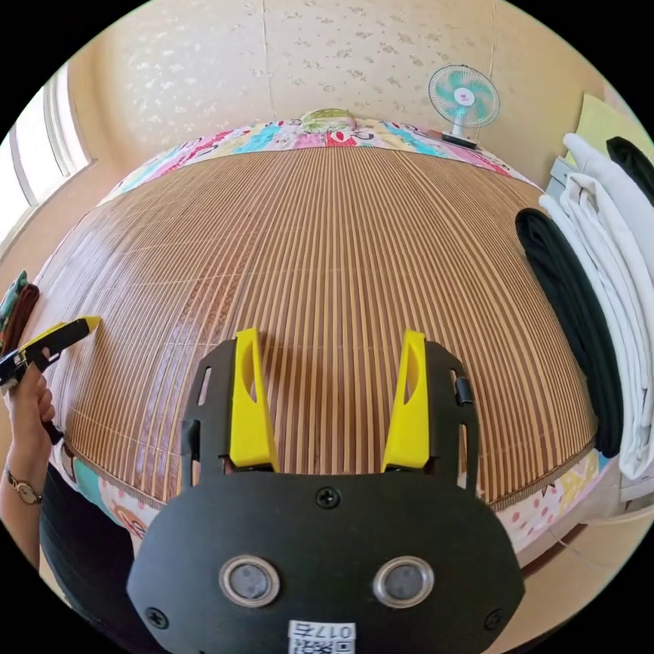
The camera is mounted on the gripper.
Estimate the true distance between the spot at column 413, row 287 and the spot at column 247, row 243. 0.203 m.
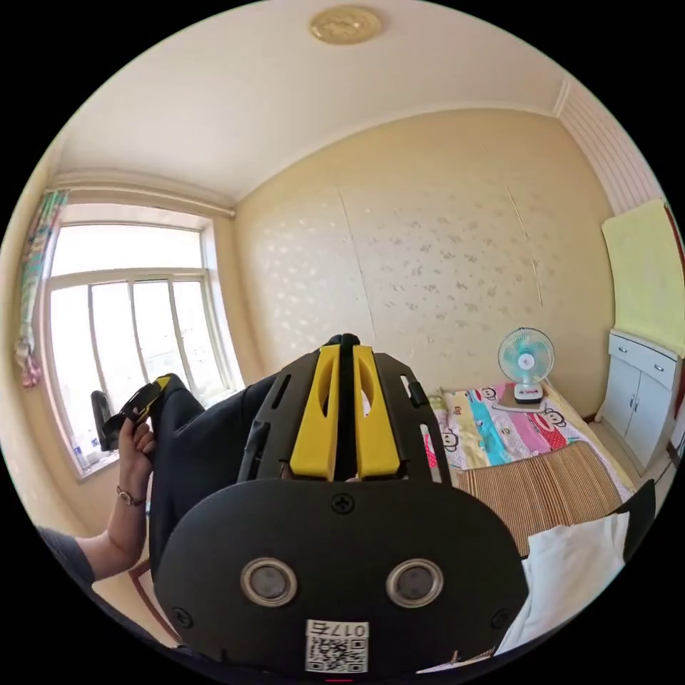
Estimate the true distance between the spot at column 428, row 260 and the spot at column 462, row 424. 1.186 m.
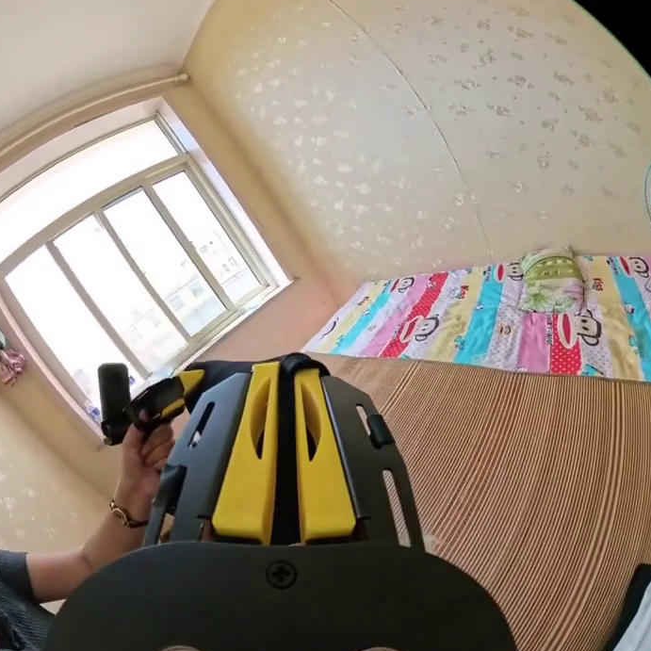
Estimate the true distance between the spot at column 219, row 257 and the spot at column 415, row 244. 1.483 m.
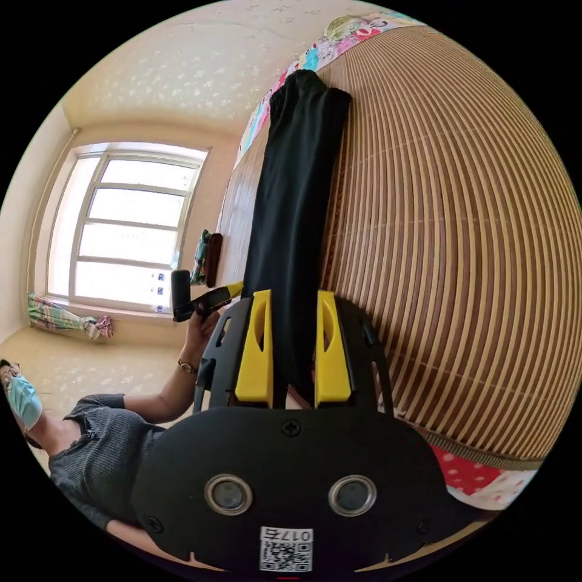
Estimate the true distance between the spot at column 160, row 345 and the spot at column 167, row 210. 1.496 m.
